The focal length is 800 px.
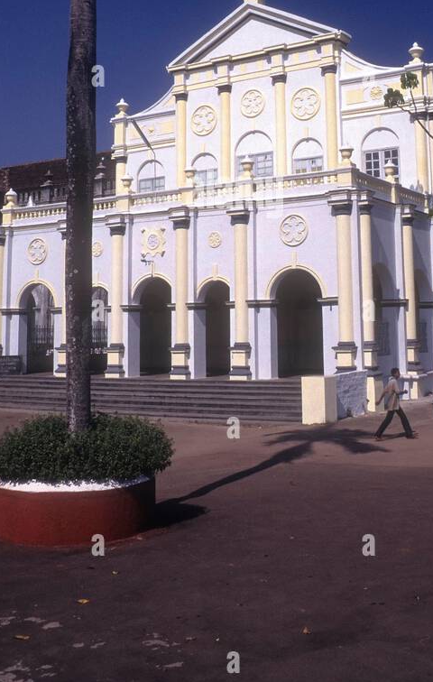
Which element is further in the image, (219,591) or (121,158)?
(121,158)

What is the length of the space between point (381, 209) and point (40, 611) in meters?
18.5

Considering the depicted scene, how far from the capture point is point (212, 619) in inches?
245

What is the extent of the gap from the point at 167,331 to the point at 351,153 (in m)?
10.6

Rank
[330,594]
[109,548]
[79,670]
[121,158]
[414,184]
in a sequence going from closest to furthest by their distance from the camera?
[79,670], [330,594], [109,548], [414,184], [121,158]

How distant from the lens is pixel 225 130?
91.8 feet

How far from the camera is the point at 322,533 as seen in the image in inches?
342

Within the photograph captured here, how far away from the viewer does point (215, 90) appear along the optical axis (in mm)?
28417

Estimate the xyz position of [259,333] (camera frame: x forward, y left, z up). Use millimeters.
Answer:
(23050, -1230, 244)

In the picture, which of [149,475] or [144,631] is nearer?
[144,631]

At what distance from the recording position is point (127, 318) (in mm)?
25711

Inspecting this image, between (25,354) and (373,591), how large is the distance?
76.5ft

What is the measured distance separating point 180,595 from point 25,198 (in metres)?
37.0

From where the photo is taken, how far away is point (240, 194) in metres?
23.6

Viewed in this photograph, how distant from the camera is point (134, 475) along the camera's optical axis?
339 inches

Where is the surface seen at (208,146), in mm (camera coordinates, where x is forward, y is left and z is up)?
(28538, 284, 7065)

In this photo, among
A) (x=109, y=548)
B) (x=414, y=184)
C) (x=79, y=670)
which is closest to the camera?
(x=79, y=670)

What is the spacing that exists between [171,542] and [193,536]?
0.33 m

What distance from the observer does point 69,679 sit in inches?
205

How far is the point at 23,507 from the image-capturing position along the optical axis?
27.5 ft

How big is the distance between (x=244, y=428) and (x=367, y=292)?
18.3 feet

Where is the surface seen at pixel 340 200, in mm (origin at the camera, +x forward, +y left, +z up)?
(21382, -3370, 3802)

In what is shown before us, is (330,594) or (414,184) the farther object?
(414,184)
